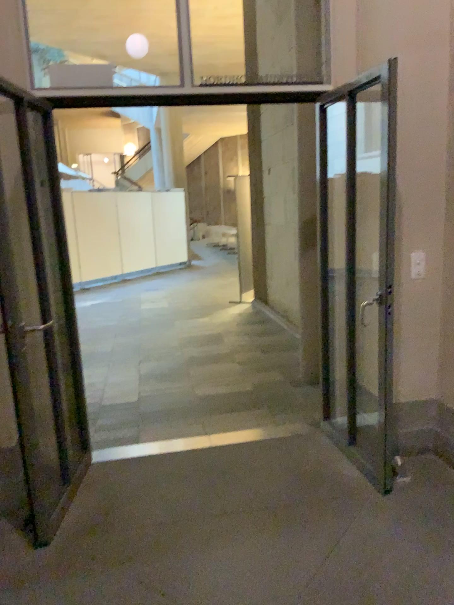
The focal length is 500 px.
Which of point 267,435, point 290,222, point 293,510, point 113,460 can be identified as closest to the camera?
point 293,510

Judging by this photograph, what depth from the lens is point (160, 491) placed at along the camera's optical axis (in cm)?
277

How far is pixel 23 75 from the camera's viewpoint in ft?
9.31

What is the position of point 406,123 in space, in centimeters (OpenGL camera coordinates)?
(97, 93, -269)

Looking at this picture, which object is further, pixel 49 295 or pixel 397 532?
pixel 49 295

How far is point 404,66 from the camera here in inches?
105

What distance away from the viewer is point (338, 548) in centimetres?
226

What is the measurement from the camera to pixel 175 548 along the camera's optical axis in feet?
7.57

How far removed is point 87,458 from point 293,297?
250 centimetres

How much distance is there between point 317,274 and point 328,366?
753mm

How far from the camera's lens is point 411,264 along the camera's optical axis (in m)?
2.80

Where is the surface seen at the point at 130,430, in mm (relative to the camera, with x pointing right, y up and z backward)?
(-675, -945, -3541)

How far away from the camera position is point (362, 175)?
283 centimetres

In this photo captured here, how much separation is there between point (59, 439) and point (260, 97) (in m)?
2.28

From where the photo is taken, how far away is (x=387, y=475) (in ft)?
8.66

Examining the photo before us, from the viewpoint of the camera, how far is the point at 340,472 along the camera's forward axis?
2.88 m

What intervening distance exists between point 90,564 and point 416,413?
1.94 m

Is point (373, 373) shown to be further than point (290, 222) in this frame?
No

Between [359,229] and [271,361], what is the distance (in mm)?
2231

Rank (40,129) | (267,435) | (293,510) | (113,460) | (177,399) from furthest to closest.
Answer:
1. (177,399)
2. (267,435)
3. (113,460)
4. (40,129)
5. (293,510)

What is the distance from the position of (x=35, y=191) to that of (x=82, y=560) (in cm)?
191

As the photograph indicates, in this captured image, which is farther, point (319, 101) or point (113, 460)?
point (113, 460)

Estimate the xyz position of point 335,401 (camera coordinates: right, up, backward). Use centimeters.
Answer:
(75, -72, -343)
